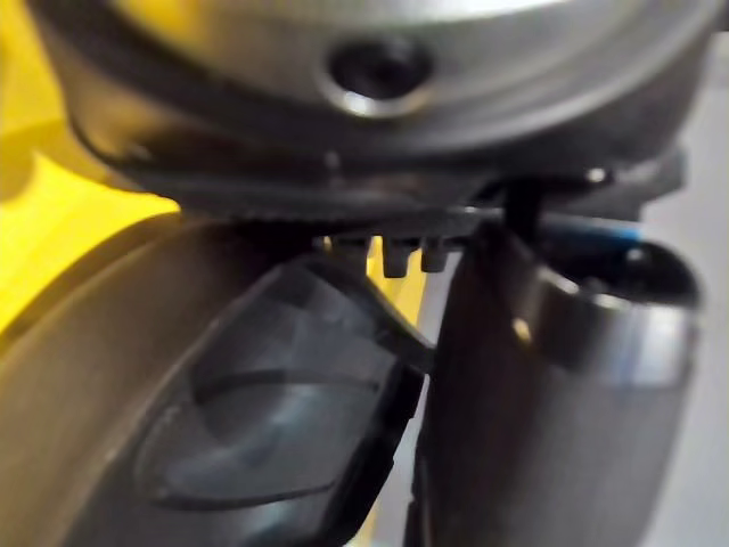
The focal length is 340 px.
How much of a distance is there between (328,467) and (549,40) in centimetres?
20.0

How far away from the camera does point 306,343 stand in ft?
0.472

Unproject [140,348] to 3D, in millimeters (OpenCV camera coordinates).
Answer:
(-56, 13, 80)

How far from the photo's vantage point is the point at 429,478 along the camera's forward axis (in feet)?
0.225

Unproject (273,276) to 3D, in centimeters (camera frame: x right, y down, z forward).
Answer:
(-3.2, -0.5, 10.2)

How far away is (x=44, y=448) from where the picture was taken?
0.067 metres

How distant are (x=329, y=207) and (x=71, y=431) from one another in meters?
0.071

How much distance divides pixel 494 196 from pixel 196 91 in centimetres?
5.0

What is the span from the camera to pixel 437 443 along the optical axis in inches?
2.60

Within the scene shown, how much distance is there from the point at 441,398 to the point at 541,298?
2.9 centimetres

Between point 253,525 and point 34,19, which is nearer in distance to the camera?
point 34,19

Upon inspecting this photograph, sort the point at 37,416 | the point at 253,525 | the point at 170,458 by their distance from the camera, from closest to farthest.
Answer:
the point at 37,416 → the point at 170,458 → the point at 253,525

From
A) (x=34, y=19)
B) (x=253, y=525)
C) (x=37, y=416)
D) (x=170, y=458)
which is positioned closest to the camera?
(x=34, y=19)

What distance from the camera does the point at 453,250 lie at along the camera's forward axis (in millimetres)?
111

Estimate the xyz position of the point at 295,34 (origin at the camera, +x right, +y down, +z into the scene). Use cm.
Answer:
(-1.0, -3.2, 4.2)

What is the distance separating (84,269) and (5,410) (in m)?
0.086

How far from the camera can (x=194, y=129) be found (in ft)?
0.170

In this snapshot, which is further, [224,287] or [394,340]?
[394,340]

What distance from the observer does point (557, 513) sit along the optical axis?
5.2 centimetres

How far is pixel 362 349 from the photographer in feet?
0.537

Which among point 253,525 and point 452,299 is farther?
point 253,525

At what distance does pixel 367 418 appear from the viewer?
195mm

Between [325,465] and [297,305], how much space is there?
0.355 feet
